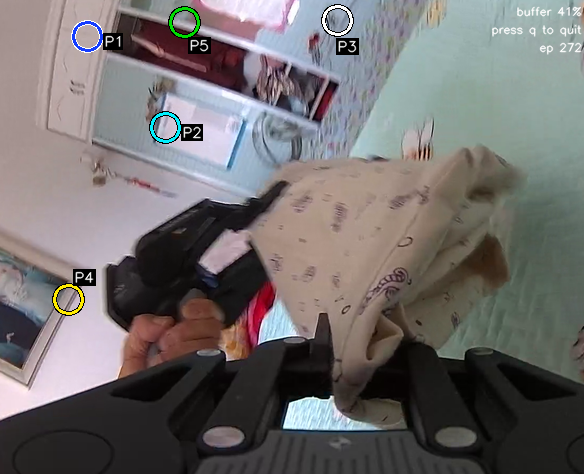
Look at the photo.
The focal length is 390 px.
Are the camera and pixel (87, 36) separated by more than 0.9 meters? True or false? True
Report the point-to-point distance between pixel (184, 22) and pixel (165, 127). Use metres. Approx. 0.76 meters
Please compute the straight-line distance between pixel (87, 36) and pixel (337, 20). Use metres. Approx. 1.72 meters
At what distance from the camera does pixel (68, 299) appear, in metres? Approx. 1.74 meters
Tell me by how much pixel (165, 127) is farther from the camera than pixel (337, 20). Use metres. Approx. 0.52 meters
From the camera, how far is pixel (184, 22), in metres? Approx. 2.19 meters
